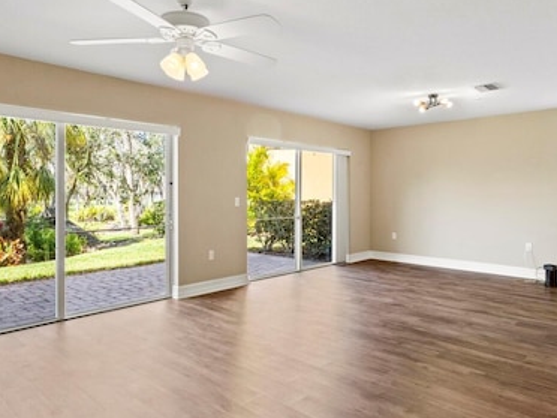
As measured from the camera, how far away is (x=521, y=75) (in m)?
4.48

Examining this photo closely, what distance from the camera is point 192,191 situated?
548 centimetres

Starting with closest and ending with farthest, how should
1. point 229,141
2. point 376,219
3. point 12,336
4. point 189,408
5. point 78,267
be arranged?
point 189,408 → point 12,336 → point 78,267 → point 229,141 → point 376,219

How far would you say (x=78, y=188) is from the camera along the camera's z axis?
4.58m

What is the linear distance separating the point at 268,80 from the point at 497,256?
4816 mm

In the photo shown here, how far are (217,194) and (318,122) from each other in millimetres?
2541

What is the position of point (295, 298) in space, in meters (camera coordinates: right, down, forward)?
(0.22, 1.11, 5.34)

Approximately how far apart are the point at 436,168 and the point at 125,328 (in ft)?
19.1

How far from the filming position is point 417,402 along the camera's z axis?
273 centimetres

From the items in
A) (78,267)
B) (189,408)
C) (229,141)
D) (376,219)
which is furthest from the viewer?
(376,219)

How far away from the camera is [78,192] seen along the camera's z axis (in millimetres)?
4578

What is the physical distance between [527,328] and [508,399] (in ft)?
5.65

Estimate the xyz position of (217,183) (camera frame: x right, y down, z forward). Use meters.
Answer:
(-0.83, -0.36, 5.79)

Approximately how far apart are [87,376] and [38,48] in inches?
112

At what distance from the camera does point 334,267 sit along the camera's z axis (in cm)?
756

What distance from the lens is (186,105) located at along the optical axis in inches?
212

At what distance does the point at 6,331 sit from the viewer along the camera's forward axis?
4047 millimetres

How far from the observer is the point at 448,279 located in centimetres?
652

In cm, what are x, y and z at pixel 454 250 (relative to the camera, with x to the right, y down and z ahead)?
(308, 72, 740)

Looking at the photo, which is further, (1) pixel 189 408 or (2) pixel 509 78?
(2) pixel 509 78

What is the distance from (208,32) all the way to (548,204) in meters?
5.88

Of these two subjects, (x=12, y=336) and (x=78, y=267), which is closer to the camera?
(x=12, y=336)

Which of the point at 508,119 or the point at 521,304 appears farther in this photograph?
the point at 508,119
